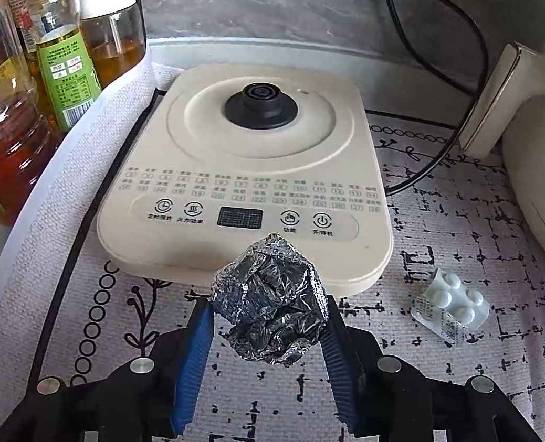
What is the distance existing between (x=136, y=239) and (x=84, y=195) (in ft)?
0.271

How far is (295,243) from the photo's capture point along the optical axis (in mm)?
167

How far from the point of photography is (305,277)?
10.4 cm

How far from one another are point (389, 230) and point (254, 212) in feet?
0.252

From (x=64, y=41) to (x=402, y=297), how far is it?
289mm

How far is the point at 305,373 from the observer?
0.497 ft

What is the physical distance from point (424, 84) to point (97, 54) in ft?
1.016

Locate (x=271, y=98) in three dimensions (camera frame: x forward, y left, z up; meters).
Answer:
(0.224, 0.000, 0.090)

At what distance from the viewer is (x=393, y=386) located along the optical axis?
69mm

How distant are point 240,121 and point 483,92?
0.196m

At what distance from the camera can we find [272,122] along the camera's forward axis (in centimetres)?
22.6

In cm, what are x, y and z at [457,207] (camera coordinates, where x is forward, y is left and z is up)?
(23.0, -14.9, 1.1)

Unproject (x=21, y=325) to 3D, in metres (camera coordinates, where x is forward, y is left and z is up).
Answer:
(0.141, 0.148, -0.062)

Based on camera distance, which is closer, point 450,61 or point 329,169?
point 329,169

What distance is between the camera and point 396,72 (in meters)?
0.283

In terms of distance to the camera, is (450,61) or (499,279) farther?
(450,61)

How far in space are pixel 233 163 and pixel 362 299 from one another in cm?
11.5

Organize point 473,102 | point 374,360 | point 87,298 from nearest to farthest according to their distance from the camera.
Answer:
point 374,360 → point 87,298 → point 473,102

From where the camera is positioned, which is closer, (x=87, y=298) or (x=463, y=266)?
(x=87, y=298)

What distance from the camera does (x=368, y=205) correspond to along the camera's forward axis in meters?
0.185

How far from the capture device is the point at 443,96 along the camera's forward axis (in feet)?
0.948

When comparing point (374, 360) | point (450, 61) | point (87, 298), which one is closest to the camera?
point (374, 360)

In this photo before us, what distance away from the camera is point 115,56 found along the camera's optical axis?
228 mm
